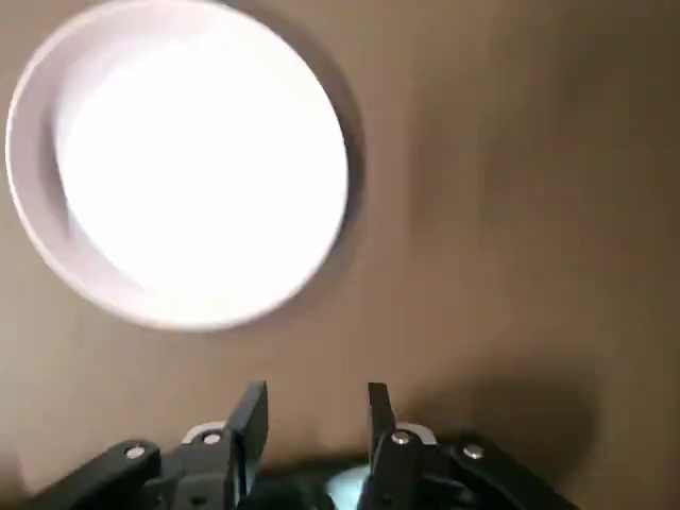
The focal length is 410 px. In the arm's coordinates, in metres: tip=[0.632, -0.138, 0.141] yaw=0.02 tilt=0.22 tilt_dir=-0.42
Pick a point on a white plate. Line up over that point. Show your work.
White plate: at (187, 132)
Going straight down, the gripper lands at: (290, 298)
Error right in the image ≈ -0.058 m
Error up in the image ≈ 0.109 m
Image right, in the arm's axes = (cos(yaw), sin(yaw)) = (cos(0.02), sin(0.02)) = (1.000, 0.020)
Image up, in the arm's axes = (-sin(yaw), cos(yaw)) = (-0.020, 1.000)
Move = error right · image right + error up · image up = -0.058 · (1.000, 0.020) + 0.109 · (-0.020, 1.000) = (-0.060, 0.108) m
New position = tip + move = (0.632, -0.138) + (-0.060, 0.108) = (0.572, -0.030) m
Length of the move = √((-0.060)² + 0.108²) = 0.124 m
Lined up already (within 0.02 m)? 0.124 ≥ 0.02, so no
